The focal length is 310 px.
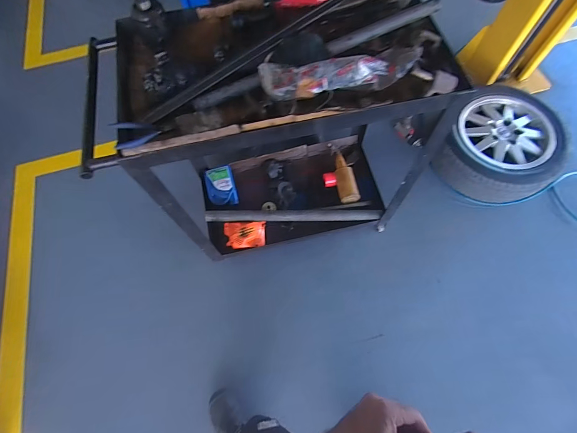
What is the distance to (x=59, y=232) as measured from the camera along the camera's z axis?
159.0 cm

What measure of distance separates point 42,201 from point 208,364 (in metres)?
1.231

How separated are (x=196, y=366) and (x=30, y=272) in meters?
0.912

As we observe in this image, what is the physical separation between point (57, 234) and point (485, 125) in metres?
2.163

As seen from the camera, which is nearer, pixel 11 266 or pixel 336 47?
pixel 336 47

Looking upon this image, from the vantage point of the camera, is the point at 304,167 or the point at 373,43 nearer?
the point at 373,43

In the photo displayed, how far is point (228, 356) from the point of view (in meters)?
1.425

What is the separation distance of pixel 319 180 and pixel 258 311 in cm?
68.9

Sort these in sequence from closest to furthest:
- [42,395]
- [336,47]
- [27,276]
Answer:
1. [336,47]
2. [42,395]
3. [27,276]

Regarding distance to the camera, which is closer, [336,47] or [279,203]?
[336,47]

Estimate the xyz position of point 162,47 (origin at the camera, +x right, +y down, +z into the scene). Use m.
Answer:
(-0.353, -0.476, 0.875)

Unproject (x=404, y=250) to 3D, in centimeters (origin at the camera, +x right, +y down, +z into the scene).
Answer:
(72.1, 20.9, 193.8)

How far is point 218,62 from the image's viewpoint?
30.85 inches

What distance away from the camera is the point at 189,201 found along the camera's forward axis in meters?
1.513

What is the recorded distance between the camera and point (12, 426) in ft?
4.161

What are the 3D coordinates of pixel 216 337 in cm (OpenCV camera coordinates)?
(-33.5, 56.7, 145.0)

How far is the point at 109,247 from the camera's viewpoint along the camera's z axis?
1.549 metres

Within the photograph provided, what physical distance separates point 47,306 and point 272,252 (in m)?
1.058

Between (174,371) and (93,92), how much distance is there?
3.989 ft

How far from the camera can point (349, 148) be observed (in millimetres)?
1569

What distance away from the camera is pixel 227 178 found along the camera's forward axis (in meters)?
1.481

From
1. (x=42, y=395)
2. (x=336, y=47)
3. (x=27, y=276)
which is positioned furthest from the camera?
(x=27, y=276)

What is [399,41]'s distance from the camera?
80.8cm
